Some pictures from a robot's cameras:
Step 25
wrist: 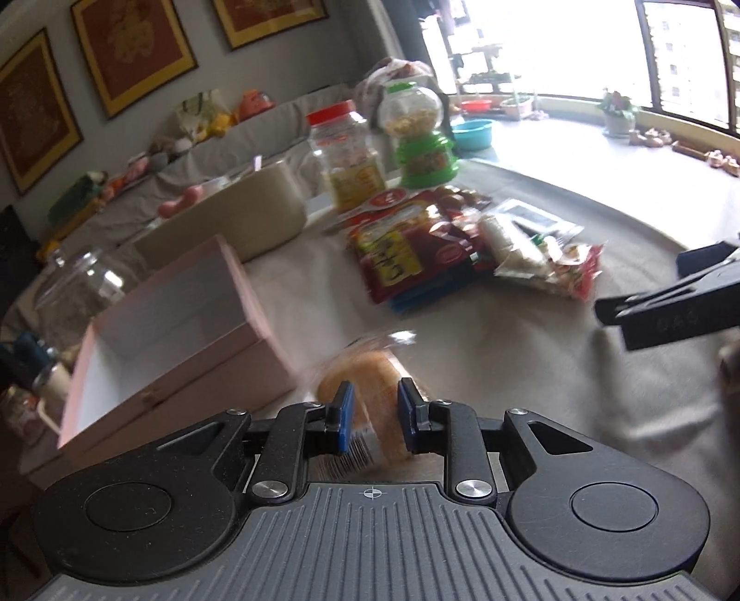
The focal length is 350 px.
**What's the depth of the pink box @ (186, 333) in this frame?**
35.7 cm

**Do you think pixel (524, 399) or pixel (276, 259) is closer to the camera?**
pixel (524, 399)

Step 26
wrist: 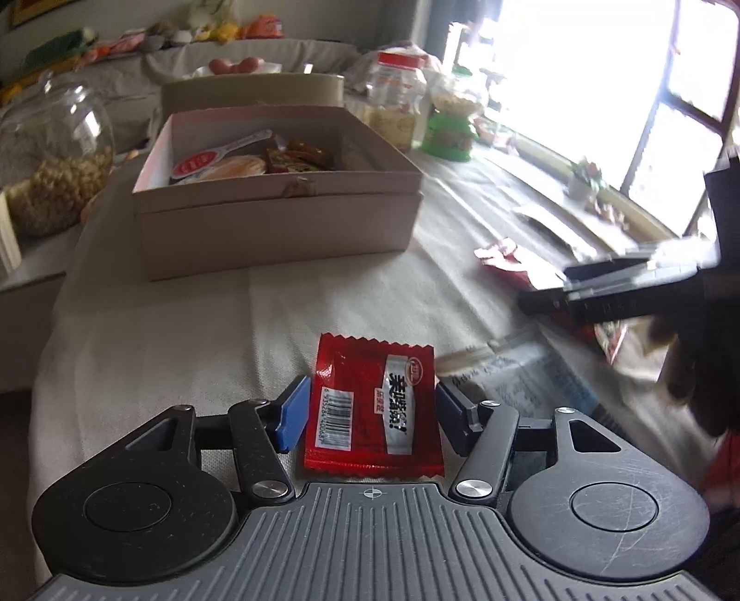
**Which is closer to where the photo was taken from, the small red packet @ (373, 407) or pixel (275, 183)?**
the small red packet @ (373, 407)

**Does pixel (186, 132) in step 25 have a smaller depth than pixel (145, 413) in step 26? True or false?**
false

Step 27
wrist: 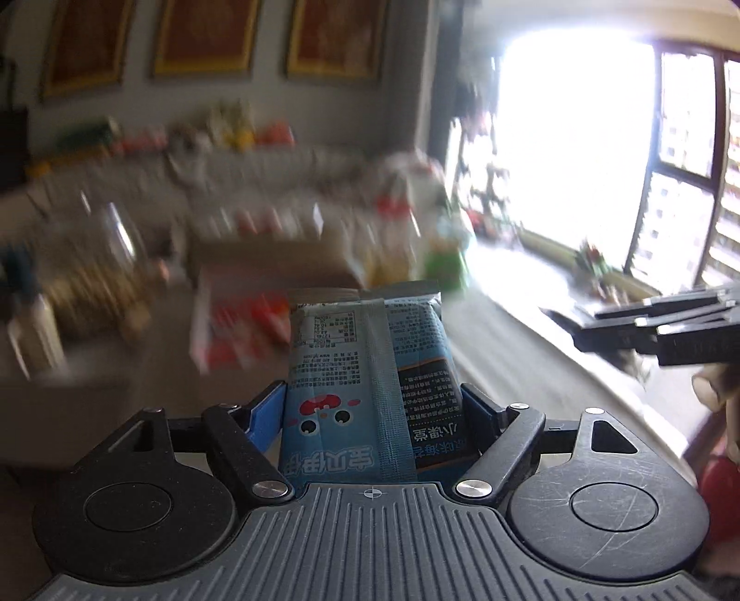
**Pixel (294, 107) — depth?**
199.8 cm

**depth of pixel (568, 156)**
261.9 cm

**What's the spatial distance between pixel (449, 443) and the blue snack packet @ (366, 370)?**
4.4 cm

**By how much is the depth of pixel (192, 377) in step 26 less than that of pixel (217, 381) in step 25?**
6.4 cm

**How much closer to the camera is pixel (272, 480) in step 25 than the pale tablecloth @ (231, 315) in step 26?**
12.9 cm

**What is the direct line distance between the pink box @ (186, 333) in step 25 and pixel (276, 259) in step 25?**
14.7 cm

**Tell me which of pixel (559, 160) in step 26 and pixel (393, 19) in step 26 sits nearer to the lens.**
pixel (393, 19) in step 26

